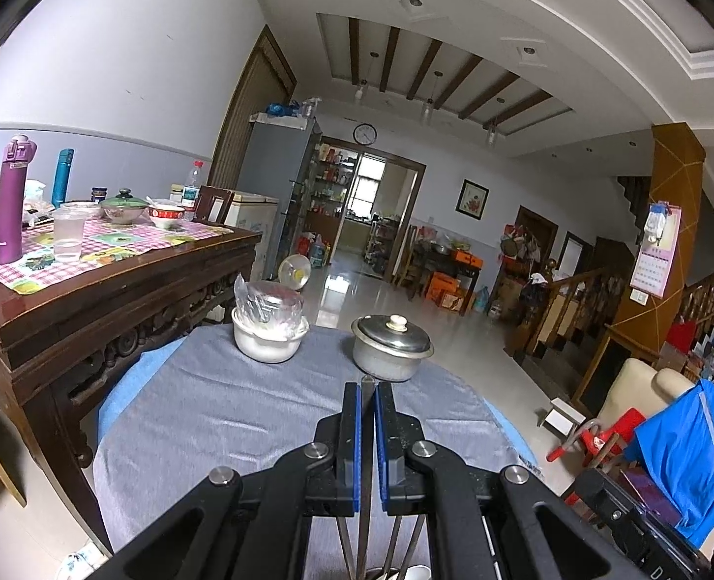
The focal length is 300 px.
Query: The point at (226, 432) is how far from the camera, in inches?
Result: Looks like 16.2 in.
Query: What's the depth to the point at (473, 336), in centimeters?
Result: Roughly 341.1 cm.
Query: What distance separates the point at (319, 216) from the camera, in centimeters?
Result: I'd say 479.2 cm.
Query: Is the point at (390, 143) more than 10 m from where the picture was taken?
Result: no
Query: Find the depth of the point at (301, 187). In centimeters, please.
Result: The point at (301, 187) sits about 332.3 cm away.
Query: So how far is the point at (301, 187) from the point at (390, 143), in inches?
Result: Roughly 81.4 in.
